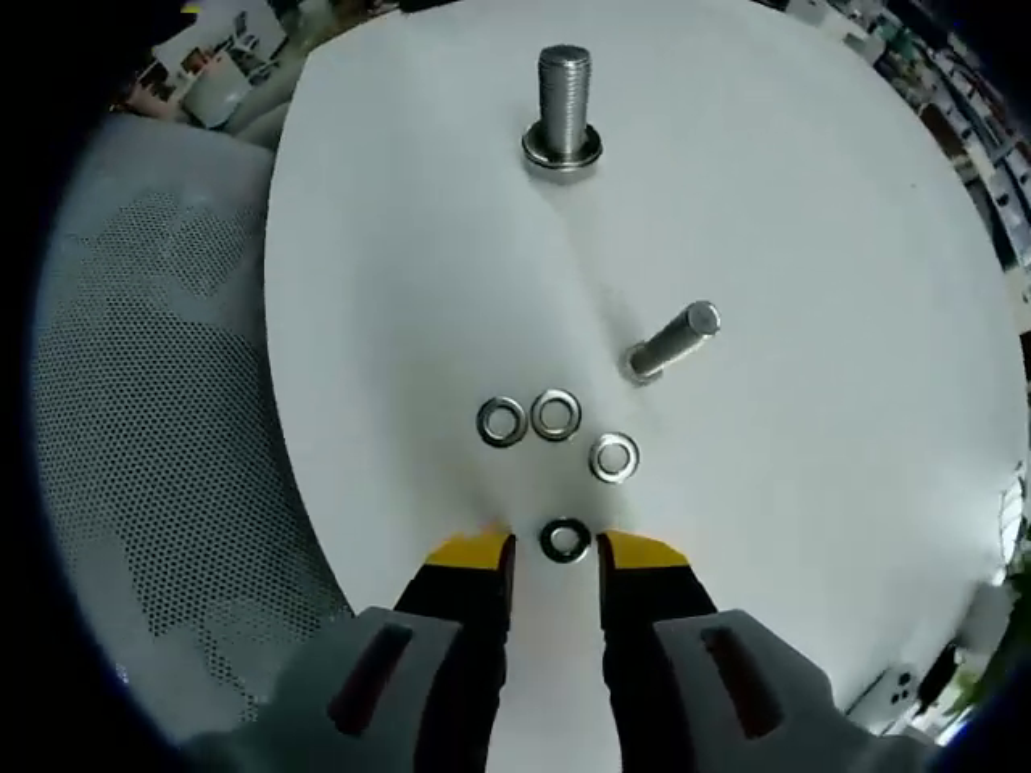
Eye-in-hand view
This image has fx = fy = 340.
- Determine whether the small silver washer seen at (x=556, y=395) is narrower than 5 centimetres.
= Yes
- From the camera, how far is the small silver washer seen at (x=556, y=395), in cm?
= 13.0
